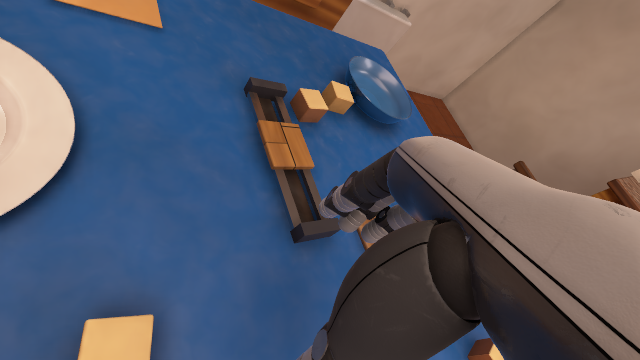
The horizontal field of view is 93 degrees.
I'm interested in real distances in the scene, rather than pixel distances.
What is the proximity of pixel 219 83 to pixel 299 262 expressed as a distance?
346 millimetres

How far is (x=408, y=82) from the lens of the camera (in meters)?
3.002

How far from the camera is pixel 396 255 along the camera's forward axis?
0.102 metres

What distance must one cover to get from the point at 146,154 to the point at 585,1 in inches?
140.81

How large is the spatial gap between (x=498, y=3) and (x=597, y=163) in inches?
60.92

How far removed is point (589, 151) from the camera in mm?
2566

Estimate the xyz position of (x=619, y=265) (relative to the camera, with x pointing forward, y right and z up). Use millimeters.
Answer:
(62, 61, -17)

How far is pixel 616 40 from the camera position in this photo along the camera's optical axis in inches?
95.35

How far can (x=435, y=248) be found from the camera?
97mm

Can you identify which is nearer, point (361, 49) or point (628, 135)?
point (361, 49)

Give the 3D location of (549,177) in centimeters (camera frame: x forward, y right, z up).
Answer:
(278.4, 209.2, 2.3)

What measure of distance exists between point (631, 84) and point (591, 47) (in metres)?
0.430

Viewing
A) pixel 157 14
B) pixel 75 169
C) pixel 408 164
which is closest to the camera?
pixel 408 164

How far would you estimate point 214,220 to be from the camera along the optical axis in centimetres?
41.2

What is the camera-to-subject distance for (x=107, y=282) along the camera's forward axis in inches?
12.33

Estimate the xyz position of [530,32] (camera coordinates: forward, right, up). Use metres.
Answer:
(2.864, 1.974, 1.383)

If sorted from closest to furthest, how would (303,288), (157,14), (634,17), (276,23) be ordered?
(303,288) < (157,14) < (276,23) < (634,17)

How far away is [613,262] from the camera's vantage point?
63 mm

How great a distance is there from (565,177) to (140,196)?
10.921ft

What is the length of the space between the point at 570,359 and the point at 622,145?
3333 mm

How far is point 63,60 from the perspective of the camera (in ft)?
1.341

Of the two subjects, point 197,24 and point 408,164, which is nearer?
point 408,164

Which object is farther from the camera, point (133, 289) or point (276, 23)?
point (276, 23)
